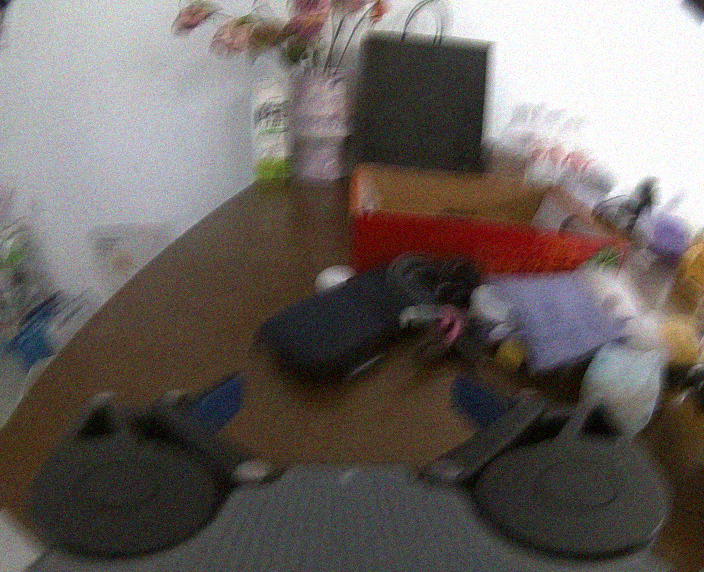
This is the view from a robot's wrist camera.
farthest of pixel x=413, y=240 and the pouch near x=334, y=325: Pixel x=413, y=240
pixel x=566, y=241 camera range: 11.2 inches
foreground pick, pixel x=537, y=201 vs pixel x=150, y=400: Pixel x=150, y=400
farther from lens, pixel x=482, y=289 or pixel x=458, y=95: Pixel x=458, y=95
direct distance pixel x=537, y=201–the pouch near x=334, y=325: 18.2 inches
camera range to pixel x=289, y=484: 2.2 inches
